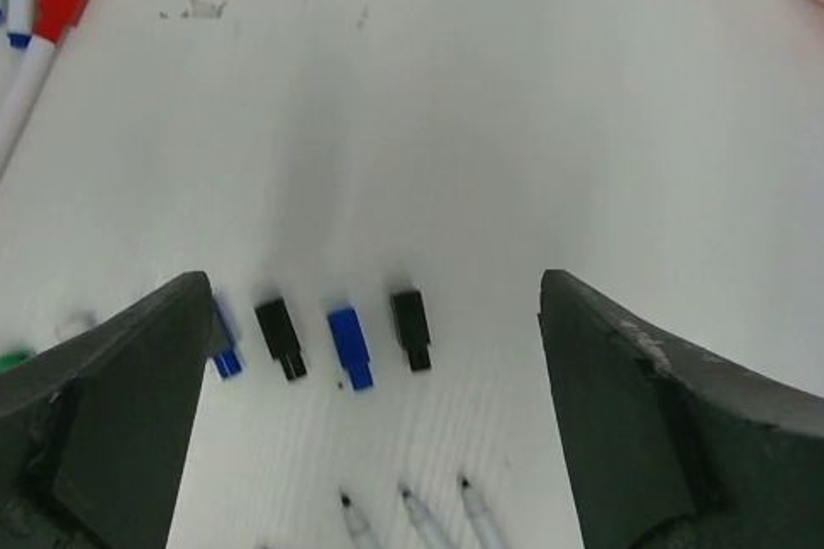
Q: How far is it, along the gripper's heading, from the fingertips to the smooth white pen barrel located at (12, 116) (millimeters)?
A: 112 mm along the approach axis.
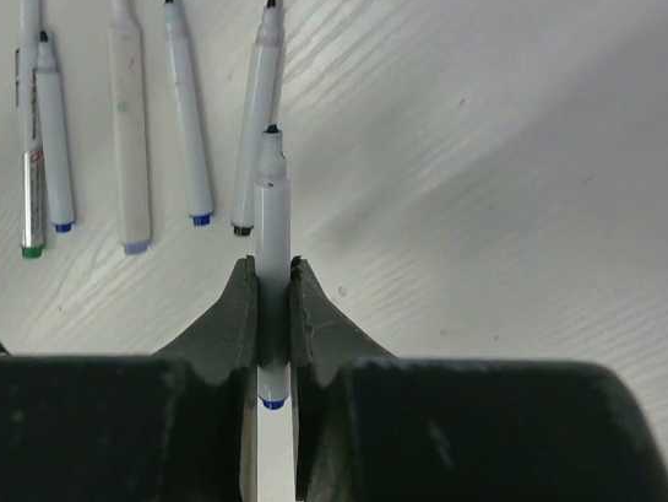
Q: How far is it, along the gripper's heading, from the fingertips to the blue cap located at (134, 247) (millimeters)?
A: 36 mm along the approach axis.
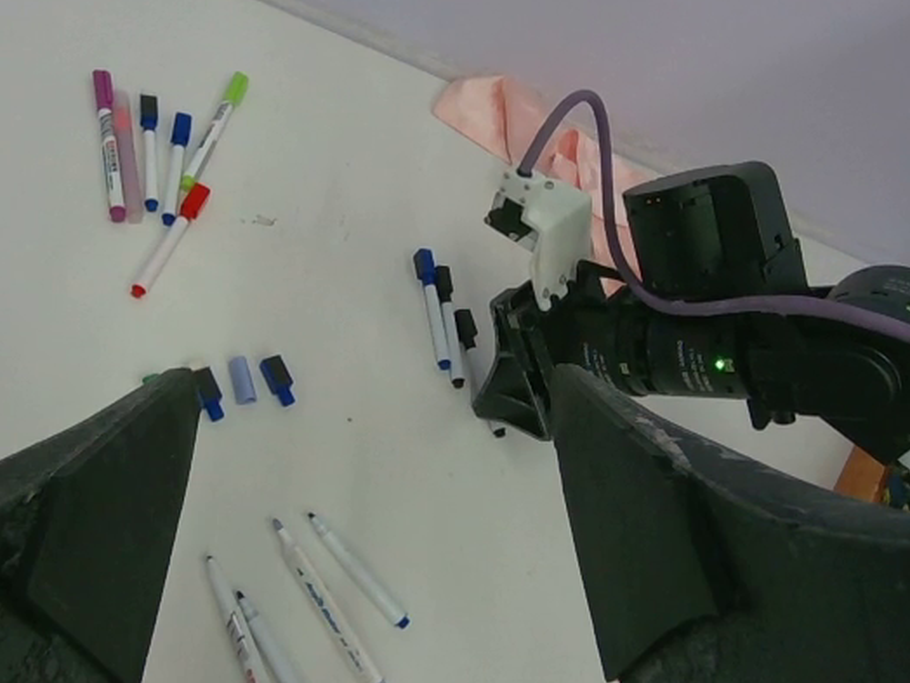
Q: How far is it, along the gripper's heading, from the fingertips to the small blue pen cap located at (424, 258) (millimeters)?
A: 292 mm along the approach axis.
